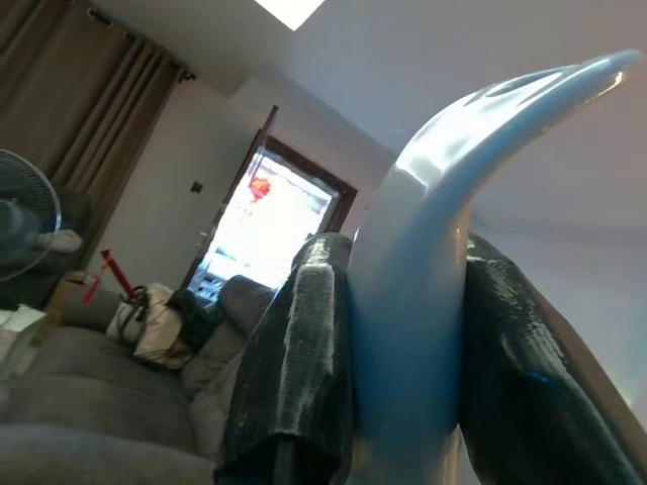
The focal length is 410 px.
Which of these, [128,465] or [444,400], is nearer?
[444,400]

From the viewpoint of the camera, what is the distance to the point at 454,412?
0.224ft

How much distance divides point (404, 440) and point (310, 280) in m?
0.03

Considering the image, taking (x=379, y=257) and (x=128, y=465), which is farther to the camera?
(x=128, y=465)

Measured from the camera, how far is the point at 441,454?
7.0 centimetres

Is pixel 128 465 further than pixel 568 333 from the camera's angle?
Yes

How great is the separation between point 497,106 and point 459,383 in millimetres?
46

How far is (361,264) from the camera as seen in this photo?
0.07 meters

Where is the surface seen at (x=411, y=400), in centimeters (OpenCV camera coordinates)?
(1.4, 2.7, 6.7)

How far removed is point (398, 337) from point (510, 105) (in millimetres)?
42

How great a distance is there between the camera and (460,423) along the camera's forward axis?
6.7 centimetres

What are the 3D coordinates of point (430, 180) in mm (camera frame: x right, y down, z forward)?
(16, -9, 63)

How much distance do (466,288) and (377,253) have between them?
0.02 m

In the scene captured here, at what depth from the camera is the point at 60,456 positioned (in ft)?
2.64

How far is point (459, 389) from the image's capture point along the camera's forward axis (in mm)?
67

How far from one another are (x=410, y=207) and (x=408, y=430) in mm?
37

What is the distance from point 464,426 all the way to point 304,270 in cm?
3.6

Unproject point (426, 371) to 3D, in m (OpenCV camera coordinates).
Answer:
(0.017, 0.022, 0.066)

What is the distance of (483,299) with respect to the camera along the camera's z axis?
64mm

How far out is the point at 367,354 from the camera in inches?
2.64

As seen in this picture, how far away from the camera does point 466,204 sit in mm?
63
